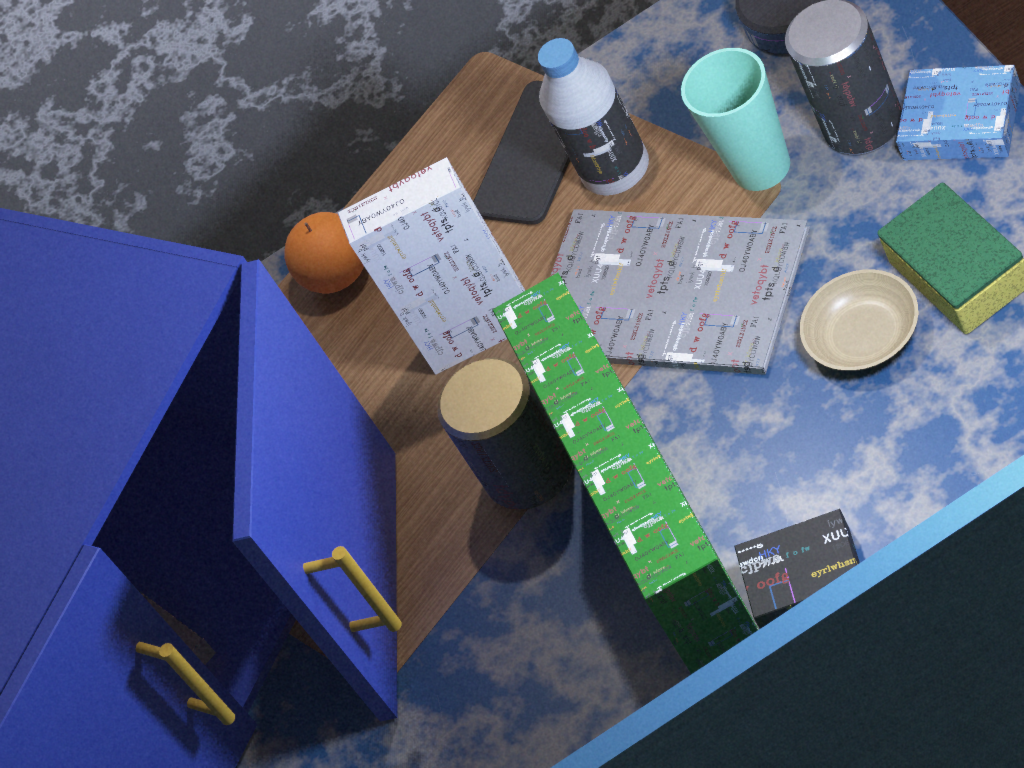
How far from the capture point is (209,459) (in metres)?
2.403

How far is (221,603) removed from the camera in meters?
2.317

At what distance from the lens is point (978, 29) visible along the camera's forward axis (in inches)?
136.52

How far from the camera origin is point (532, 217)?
7.971 ft

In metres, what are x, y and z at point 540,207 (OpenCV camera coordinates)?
(0.024, -0.146, 2.433)

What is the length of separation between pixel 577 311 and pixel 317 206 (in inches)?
35.67

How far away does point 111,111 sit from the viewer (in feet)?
9.074

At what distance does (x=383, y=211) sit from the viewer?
2246mm

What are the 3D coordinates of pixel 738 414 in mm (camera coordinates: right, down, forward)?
(174, 23, 2258)

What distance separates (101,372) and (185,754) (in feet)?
0.955

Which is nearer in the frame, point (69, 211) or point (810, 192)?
point (810, 192)

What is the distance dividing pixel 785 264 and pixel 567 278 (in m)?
0.184

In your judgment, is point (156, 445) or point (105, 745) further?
point (156, 445)

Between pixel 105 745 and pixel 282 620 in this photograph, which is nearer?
pixel 105 745

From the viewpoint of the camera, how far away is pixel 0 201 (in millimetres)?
2777

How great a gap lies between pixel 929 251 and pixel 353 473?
18.45 inches

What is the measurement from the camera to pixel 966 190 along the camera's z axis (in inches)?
90.62

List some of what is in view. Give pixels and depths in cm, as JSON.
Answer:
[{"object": "box", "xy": [434, 263], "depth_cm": 228.6}, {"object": "cup", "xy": [738, 116], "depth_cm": 228.4}]
